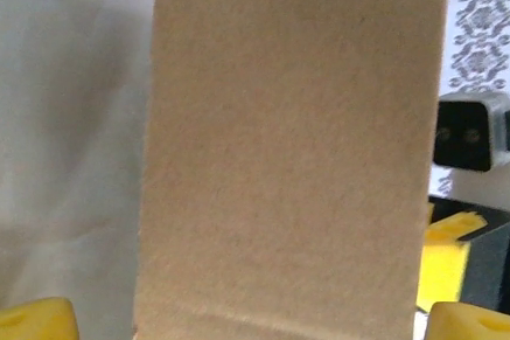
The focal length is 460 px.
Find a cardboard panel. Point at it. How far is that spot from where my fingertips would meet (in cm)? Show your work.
Where the fingertips would meet: at (250, 323), depth ≈ 9.4 cm
Cardboard panel: at (290, 187), depth ≈ 7.5 cm
Forward = object depth - fingertip depth = 7.5 - 9.4 = -1.9 cm
Right of the fingertips ≈ 0.6 cm
Down from the fingertips ≈ -2.9 cm
Straight-line distance = sqrt(forward^2 + right^2 + down^2) = sqrt((-1.9)^2 + 0.6^2 + (-2.9)^2) = 3.5 cm
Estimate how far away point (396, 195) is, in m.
0.071
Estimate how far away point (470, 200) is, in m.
0.267
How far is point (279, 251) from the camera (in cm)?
7.7
